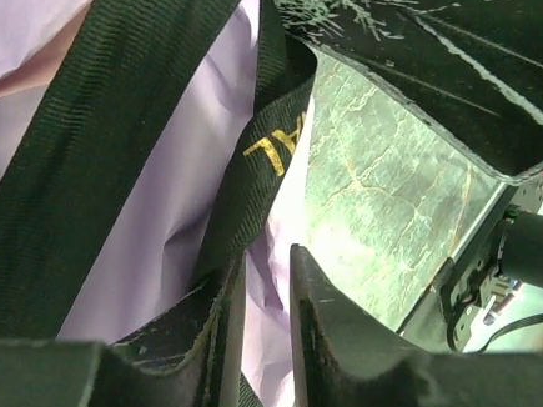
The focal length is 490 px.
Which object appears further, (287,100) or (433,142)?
(433,142)

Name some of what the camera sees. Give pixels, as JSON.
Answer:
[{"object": "black ribbon", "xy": [115, 109]}]

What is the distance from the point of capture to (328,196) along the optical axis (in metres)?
0.26

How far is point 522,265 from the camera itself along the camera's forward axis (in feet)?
1.36

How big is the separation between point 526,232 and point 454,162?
0.11 metres

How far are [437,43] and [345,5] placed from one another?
2.4 cm

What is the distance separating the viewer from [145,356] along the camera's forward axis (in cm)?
7.2

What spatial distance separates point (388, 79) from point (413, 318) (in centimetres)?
27.8

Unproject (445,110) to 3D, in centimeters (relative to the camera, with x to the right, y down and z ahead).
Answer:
(4.6, -2.5, 12.8)

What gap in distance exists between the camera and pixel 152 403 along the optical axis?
45mm

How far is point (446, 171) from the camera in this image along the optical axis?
35.5cm

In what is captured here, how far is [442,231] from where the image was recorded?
373mm

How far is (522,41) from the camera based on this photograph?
10.6cm

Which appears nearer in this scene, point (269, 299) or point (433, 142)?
point (269, 299)

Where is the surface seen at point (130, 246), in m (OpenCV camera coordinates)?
(-0.034, 0.010, 0.118)

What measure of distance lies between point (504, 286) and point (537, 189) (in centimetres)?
10.4

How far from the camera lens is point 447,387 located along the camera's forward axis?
0.105 ft

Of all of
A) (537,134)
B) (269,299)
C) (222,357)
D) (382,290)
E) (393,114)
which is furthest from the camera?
(382,290)
